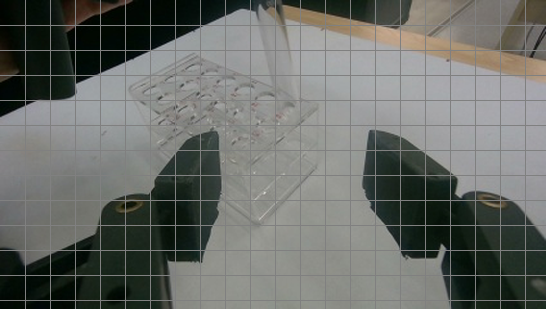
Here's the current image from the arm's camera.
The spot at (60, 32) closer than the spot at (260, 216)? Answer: yes
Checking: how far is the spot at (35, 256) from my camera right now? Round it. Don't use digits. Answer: twenty-two centimetres
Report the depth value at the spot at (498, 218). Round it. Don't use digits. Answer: six centimetres
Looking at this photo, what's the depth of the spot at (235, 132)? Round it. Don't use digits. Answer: twenty centimetres
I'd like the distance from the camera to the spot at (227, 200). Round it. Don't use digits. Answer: twenty-four centimetres
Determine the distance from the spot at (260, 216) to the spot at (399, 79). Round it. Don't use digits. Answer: twenty-five centimetres
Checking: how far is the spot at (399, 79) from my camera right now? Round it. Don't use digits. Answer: thirty-five centimetres
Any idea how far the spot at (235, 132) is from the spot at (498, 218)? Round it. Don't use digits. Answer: sixteen centimetres
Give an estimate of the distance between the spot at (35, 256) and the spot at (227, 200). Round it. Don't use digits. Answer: sixteen centimetres
